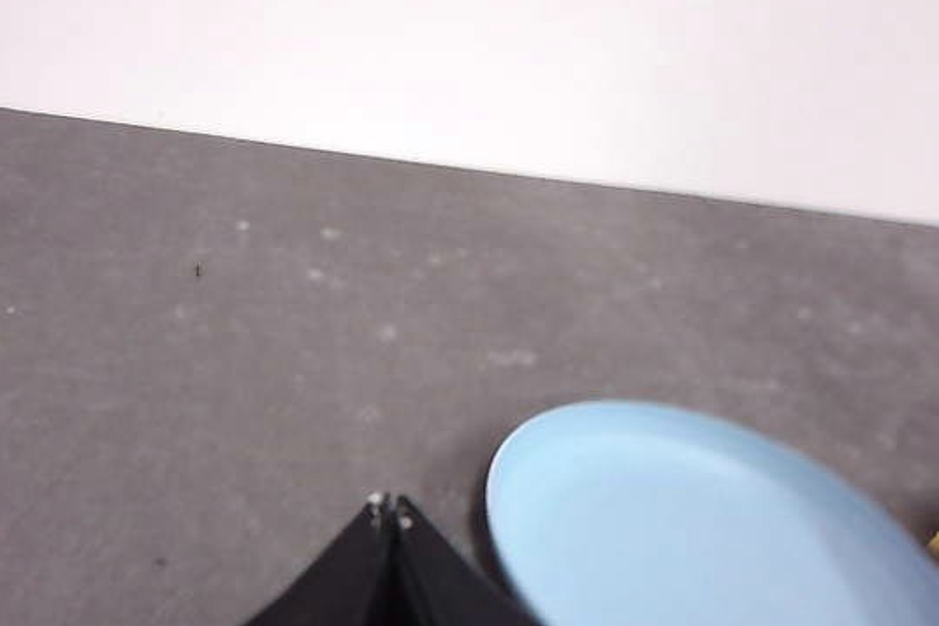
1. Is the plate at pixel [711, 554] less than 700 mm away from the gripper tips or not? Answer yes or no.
Yes
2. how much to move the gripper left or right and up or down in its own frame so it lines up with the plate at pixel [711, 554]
Right 143 mm; down 134 mm
